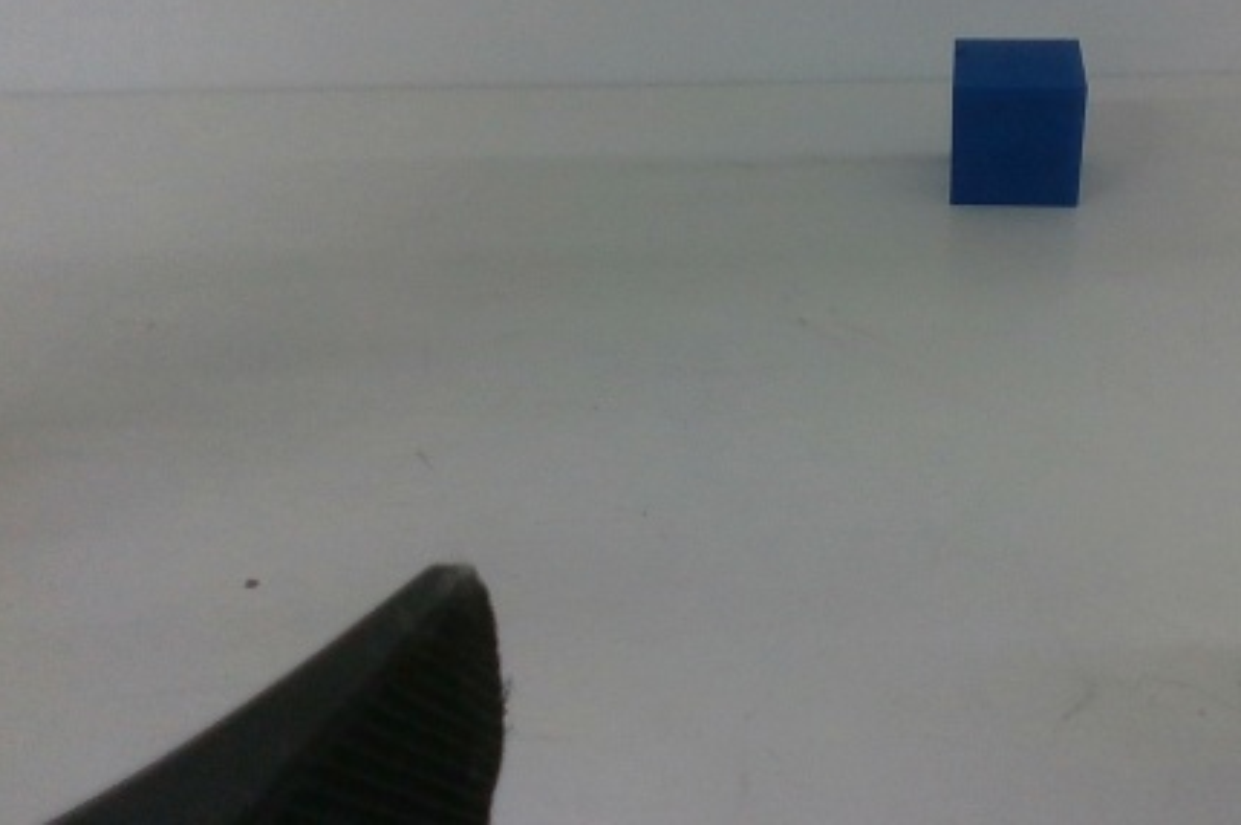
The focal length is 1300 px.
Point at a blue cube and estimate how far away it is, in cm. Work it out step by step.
Pixel: (1017, 122)
Edges: (1018, 38), (1018, 206)
Span in the image = 206 - 38 = 168 px
True span ≈ 6.9 cm
Distance = focal length · true span / span in the image = 1300 · 6.9 / 168 = 53.4 cm
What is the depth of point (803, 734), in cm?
29.4
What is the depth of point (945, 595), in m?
0.330
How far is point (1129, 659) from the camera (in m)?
0.309
